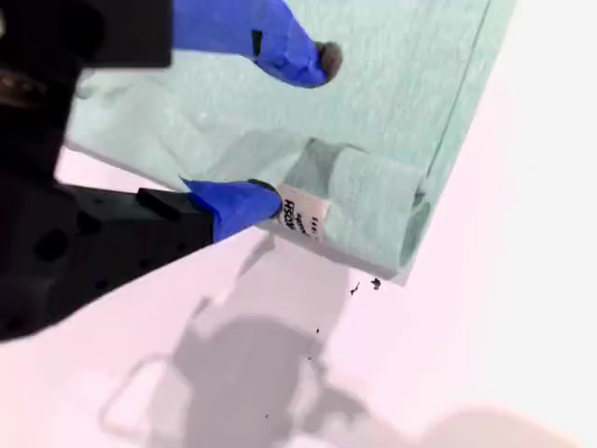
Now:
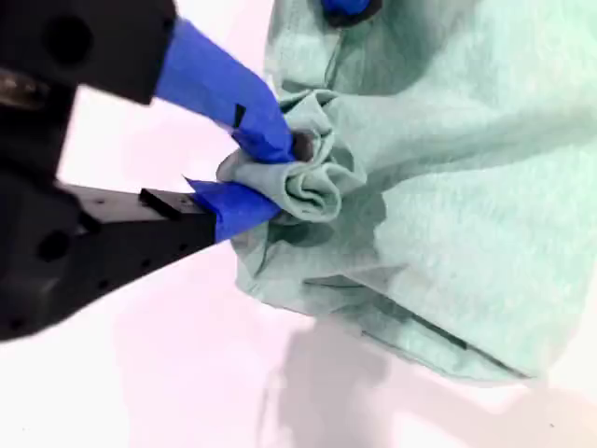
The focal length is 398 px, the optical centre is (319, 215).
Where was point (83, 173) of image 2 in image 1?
out of view
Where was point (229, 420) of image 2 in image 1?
out of view
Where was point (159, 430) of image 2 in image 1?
out of view
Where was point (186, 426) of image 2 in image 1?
out of view
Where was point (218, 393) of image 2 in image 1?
out of view
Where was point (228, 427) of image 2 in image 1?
out of view
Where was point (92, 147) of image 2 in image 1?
out of view
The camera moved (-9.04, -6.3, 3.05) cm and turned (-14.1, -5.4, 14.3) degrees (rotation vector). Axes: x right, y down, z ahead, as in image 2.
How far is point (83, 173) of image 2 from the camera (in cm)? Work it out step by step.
Match in image 1: out of view, so can't triangulate
Depth by eye ≈ 26.9 cm
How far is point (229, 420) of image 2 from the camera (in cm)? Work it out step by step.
Match in image 1: out of view, so can't triangulate
Depth by eye ≈ 19.4 cm
